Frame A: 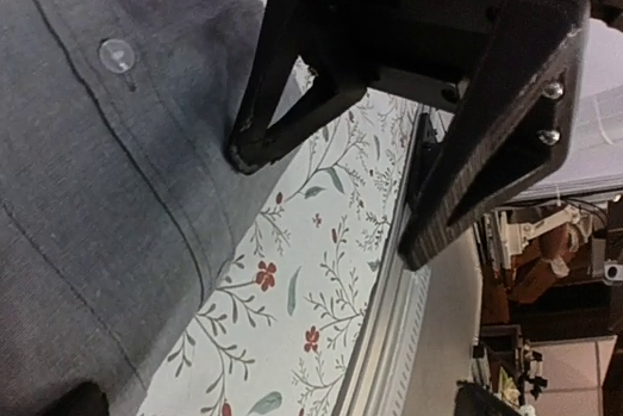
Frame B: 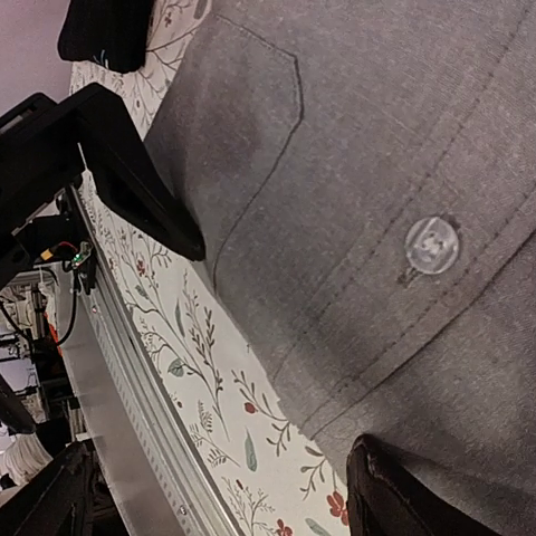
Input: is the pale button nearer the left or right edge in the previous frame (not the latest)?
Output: left
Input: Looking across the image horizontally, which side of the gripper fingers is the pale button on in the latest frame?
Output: right
